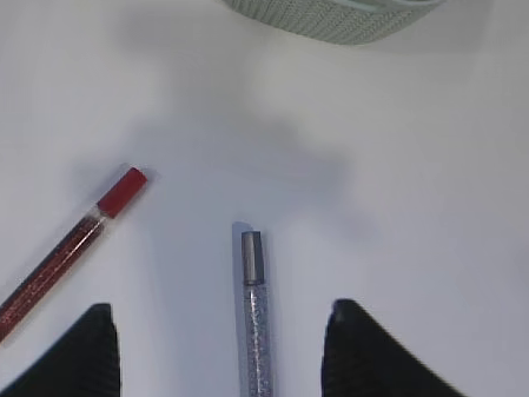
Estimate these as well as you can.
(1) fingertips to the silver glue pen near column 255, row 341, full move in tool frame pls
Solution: right 2.4cm / down 14.8cm / forward 17.8cm
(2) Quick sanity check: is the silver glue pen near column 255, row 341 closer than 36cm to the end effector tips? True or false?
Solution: true
